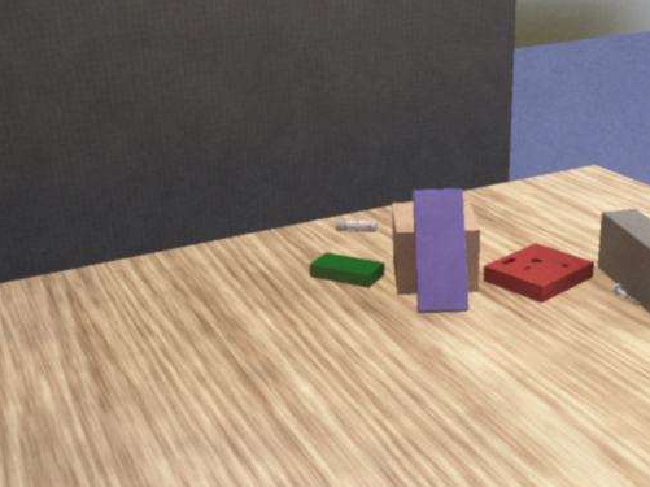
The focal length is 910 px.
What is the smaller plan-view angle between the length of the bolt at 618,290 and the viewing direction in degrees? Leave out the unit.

15

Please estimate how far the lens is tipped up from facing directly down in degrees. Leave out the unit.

68

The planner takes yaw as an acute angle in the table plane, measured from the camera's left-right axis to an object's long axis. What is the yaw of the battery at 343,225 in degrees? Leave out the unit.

12

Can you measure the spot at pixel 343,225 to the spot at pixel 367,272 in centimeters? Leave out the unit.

16

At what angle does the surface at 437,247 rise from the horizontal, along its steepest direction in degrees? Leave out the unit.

57

